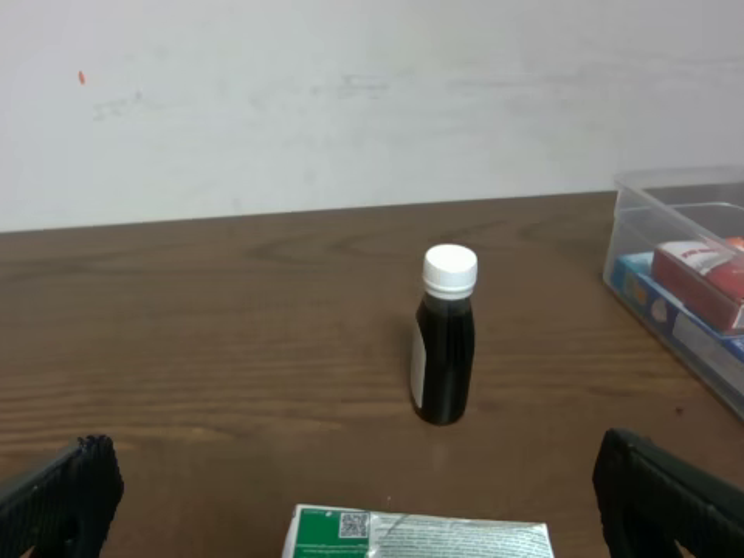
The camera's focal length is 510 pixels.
Determine the physical width of the bottle. Use cm. Digits only.
Answer:
3.4
From where this photo was taken, how far away is the bottle, in cm? Digits only.
Answer:
29.0
